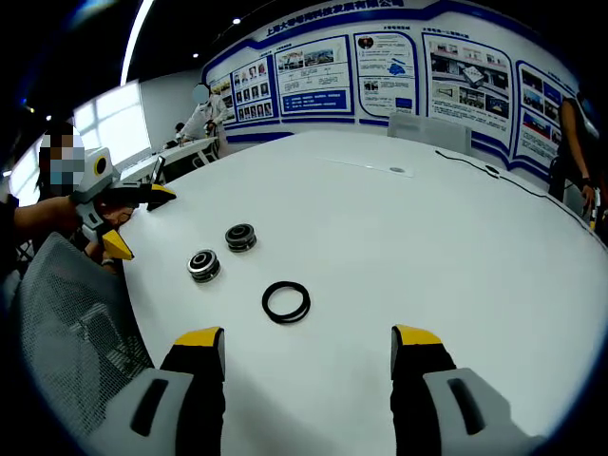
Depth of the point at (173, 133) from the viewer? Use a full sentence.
The camera is separated from the point at (173, 133) by 3.017 meters.

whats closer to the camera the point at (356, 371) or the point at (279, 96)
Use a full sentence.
In this photo, of the point at (356, 371) and the point at (279, 96), the one closer to the camera is the point at (356, 371).

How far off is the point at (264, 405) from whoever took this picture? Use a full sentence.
The range from the camera to the point at (264, 405) is 0.109 meters.

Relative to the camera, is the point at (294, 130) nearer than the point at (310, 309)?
no

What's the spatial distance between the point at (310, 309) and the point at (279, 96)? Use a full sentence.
The point at (279, 96) lies at a distance from the point at (310, 309) of about 3.041 meters.

